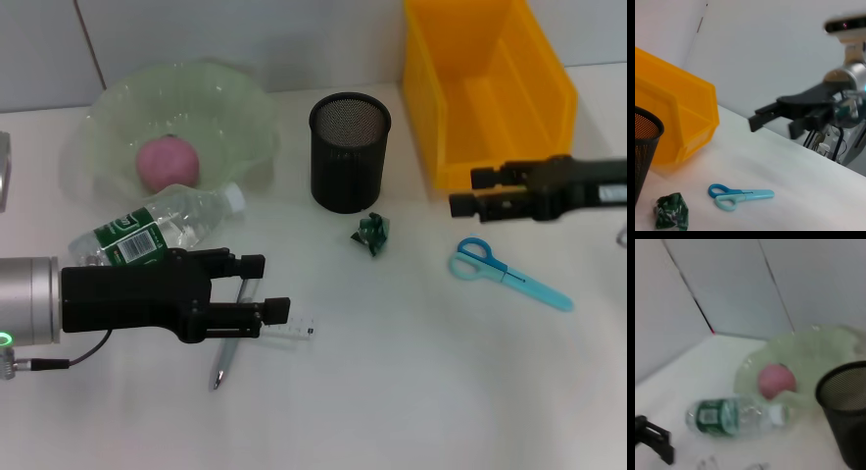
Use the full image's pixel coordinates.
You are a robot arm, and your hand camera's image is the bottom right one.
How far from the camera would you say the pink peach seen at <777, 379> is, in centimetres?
48.0cm
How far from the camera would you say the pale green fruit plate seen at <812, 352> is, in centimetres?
57.3cm
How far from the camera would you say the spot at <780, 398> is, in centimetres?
43.0cm
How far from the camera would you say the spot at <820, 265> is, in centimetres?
48.5cm
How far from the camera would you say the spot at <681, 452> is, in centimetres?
50.2cm
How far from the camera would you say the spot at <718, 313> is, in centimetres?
86.2cm
